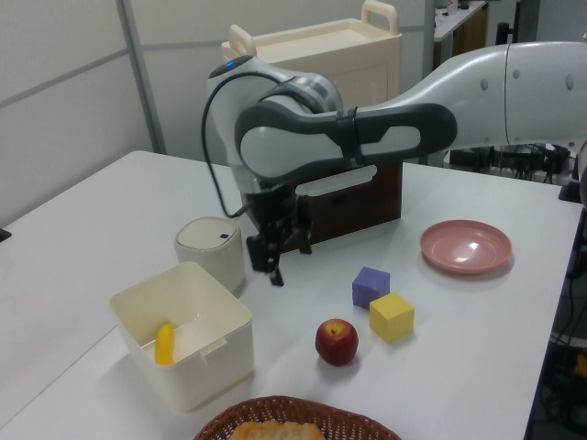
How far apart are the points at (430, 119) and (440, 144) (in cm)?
3.1
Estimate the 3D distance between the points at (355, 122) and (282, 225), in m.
0.29
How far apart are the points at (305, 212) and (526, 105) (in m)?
0.42
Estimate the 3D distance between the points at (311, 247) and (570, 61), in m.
0.50
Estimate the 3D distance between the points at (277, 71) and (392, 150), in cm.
20.6
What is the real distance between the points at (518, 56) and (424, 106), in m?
0.11
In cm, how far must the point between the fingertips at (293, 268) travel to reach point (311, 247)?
4.8
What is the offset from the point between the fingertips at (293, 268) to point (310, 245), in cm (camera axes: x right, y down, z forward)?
2.9, -3.7, 1.6
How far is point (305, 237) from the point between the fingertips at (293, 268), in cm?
5.5
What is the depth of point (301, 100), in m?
0.68
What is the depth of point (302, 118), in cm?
63.5
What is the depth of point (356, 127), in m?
0.61
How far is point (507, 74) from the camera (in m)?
0.58
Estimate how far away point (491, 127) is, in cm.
60.1
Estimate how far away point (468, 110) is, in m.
0.59
